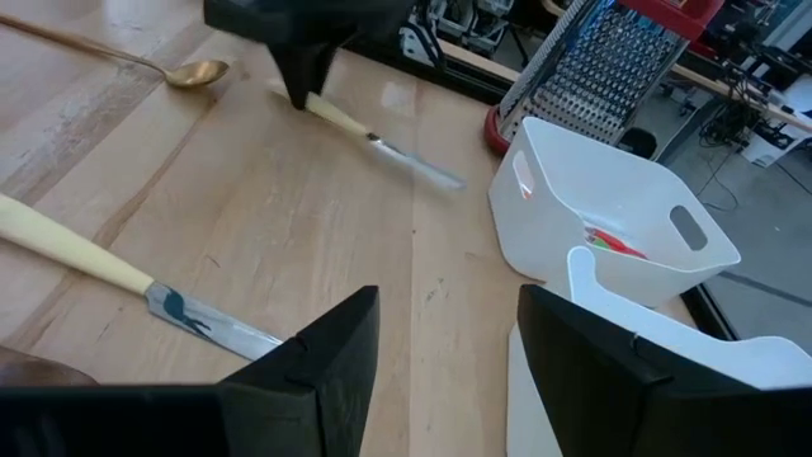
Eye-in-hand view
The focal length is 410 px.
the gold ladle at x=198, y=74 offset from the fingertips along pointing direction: 29.3 centimeters.
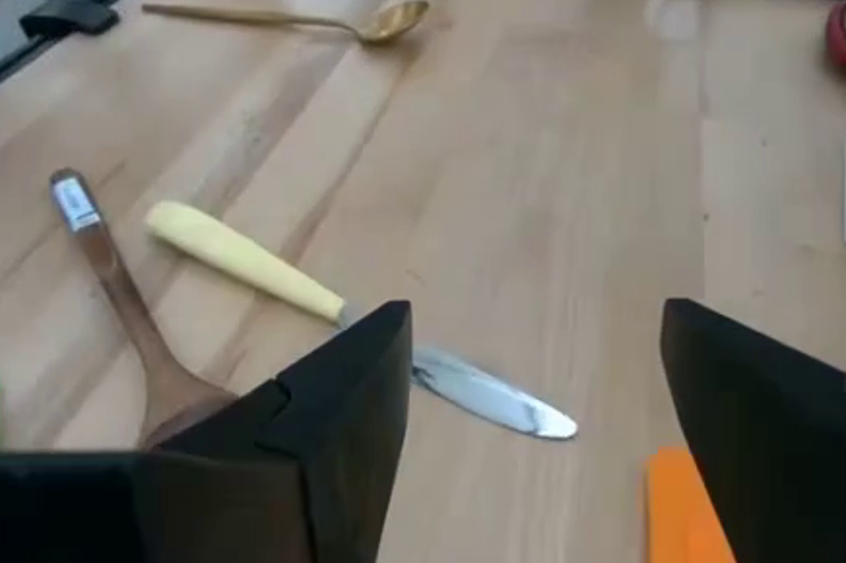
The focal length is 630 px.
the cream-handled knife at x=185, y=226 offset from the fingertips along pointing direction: 17.2 centimeters.
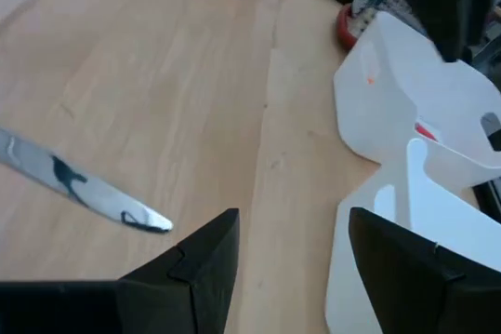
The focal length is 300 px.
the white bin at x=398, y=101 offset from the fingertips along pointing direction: 15.3 centimeters.
